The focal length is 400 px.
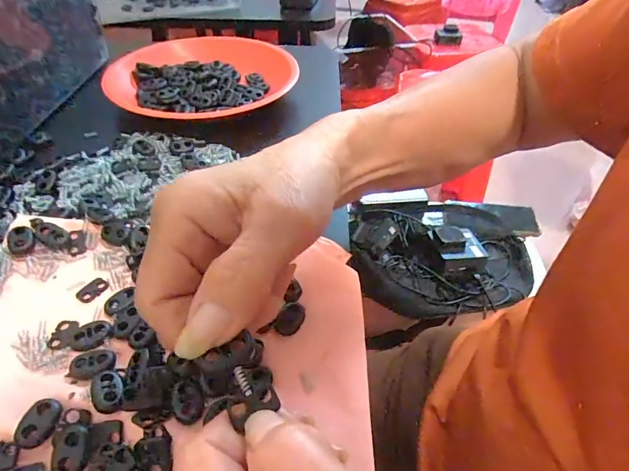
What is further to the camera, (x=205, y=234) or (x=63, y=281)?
(x=63, y=281)

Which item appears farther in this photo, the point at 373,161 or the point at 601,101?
the point at 601,101

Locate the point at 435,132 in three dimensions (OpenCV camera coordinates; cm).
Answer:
(7.7, -6.5, 25.7)

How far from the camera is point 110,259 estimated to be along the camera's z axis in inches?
10.33

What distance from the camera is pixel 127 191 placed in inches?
12.34

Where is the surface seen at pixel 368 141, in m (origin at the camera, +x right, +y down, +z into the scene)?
(0.029, -0.051, 0.222)

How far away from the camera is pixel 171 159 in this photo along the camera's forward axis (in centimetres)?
34.1

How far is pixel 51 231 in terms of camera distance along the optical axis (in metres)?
0.261

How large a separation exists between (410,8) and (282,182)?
1.943 m

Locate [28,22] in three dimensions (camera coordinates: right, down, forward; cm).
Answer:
(-25.8, -19.2, 36.5)

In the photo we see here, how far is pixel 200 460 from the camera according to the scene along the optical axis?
11.9 centimetres

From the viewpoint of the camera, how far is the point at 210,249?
0.154 metres

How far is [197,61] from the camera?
461mm

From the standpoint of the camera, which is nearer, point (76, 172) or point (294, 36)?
point (76, 172)

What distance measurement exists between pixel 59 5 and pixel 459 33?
127.9 centimetres

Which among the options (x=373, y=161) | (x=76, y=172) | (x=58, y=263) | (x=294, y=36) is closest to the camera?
(x=373, y=161)

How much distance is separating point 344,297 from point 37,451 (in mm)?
168

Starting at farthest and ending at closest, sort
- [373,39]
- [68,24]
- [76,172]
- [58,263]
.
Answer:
[373,39] → [68,24] → [76,172] → [58,263]

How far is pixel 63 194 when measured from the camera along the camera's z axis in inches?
12.09

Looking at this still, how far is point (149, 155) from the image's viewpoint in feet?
1.115

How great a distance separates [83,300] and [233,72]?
313 millimetres

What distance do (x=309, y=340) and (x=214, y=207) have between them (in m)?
0.104

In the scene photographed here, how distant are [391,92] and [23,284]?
1338 mm
